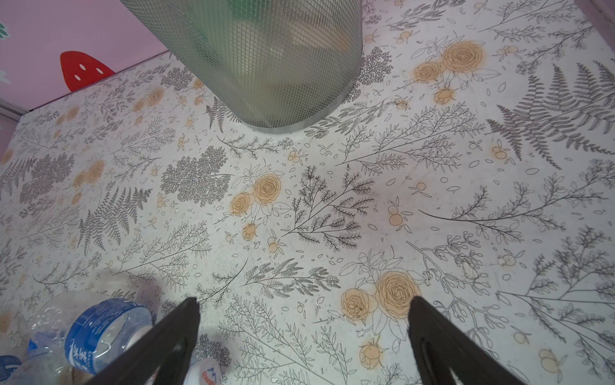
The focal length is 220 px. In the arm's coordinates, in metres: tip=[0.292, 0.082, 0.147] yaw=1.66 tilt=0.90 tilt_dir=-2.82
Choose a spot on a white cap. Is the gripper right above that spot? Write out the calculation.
White cap: at (203, 372)
Where the gripper would land: (344, 299)
Offset right in the picture ≈ -0.130 m
Offset up in the picture ≈ -0.059 m
Picture right, in the arm's axes = (cos(yaw), sin(yaw)) = (cos(1.66), sin(1.66)) = (-0.089, 0.996)
Picture up, in the arm's axes = (-sin(yaw), cos(yaw)) = (-0.996, -0.089)
Move = offset right · picture right + offset up · picture up = -0.130 · (-0.089, 0.996) + (-0.059) · (-0.996, -0.089) = (0.070, -0.124) m
New position = tip + move = (0.292, 0.082) + (0.070, -0.124) = (0.362, -0.042) m
Length of the move = √(0.070² + (-0.124)²) = 0.142 m
Lined up (within 0.02 m)? 0.142 ≥ 0.02, so no
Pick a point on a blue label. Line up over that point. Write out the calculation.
Blue label: at (94, 320)
Where the gripper would land: (344, 299)
Offset right in the picture ≈ -0.254 m
Offset up in the picture ≈ -0.020 m
Picture right, in the arm's axes = (cos(yaw), sin(yaw)) = (cos(1.66), sin(1.66)) = (-0.089, 0.996)
Picture up, in the arm's axes = (-sin(yaw), cos(yaw)) = (-0.996, -0.089)
Move = offset right · picture right + offset up · picture up = -0.254 · (-0.089, 0.996) + (-0.020) · (-0.996, -0.089) = (0.043, -0.251) m
New position = tip + move = (0.292, 0.082) + (0.043, -0.251) = (0.335, -0.169) m
Length of the move = √(0.043² + (-0.251)²) = 0.255 m
Lined up before moving (within 0.02 m)? 0.255 ≥ 0.02, so no
